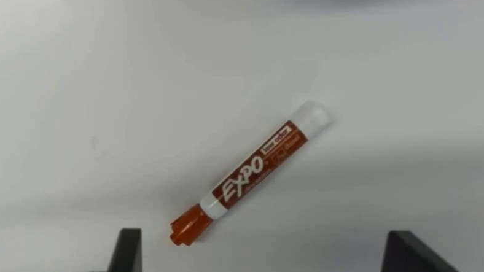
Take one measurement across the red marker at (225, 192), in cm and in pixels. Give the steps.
Real size ≈ 12.4 cm
Endpoints: (171, 239), (323, 109)
Size in pixels = √((323 − 171)² + (239 − 109)²) = 200 px
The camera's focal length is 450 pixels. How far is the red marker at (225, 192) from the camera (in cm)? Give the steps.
Distance from the camera = focal length × real size ÷ size in pixels = 450 × 12.4 ÷ 200 = 27.9 cm
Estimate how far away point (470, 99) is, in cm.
28.5
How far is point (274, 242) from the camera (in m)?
0.306
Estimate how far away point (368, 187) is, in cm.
29.8
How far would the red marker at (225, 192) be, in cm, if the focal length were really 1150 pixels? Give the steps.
Distance from the camera = focal length × real size ÷ size in pixels = 1150 × 12.4 ÷ 200 = 71.3 cm
